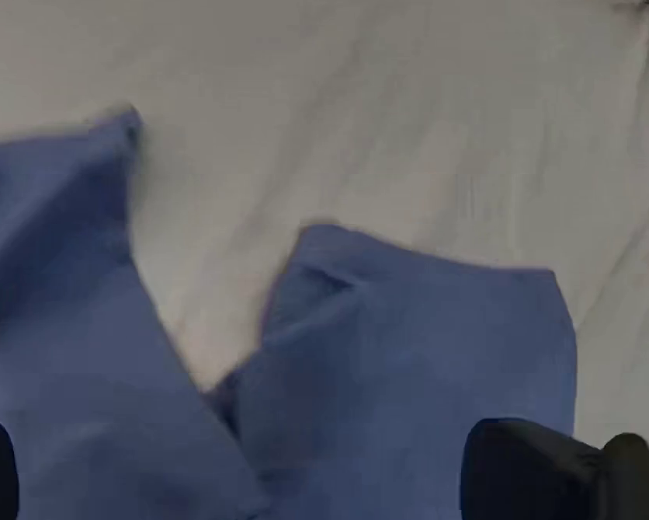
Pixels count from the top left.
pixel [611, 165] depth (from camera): 26.7 cm
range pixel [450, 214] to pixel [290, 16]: 15.6 cm
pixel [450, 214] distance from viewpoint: 20.7 cm
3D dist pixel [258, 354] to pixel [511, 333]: 11.1 cm
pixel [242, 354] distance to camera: 15.4 cm
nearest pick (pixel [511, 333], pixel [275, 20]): Pixel [511, 333]
